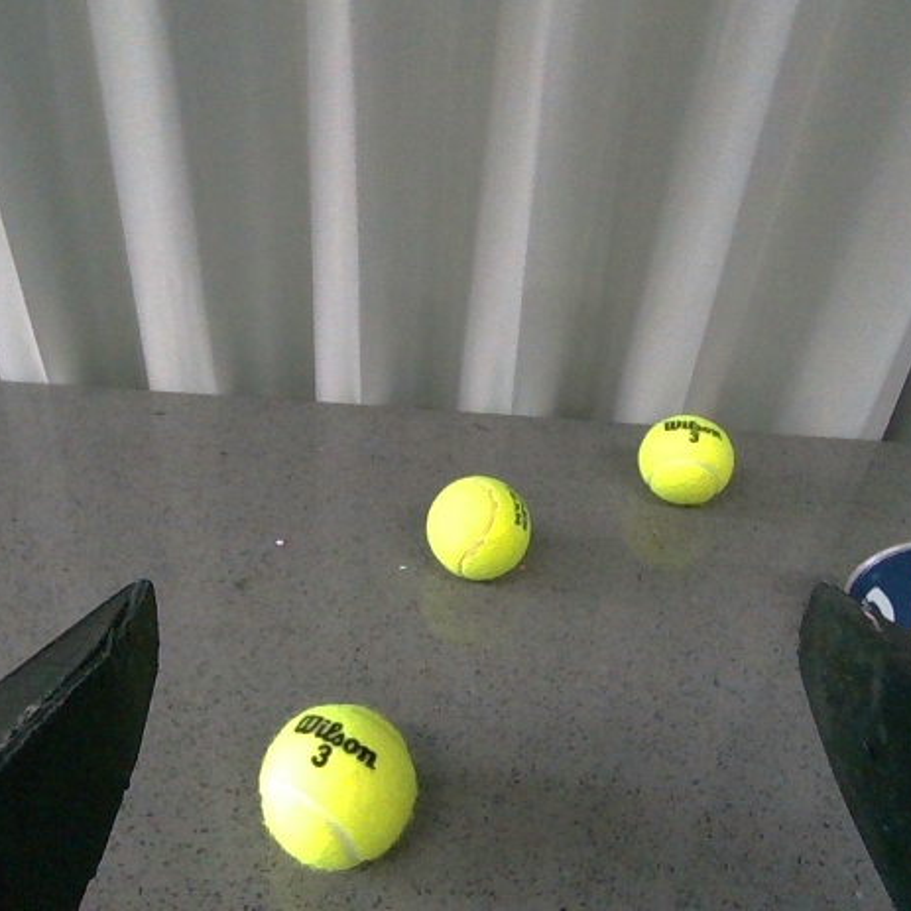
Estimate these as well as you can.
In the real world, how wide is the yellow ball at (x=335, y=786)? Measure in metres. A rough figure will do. approximately 0.07 m
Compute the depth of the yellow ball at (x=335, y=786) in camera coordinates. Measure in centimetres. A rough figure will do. approximately 32 cm
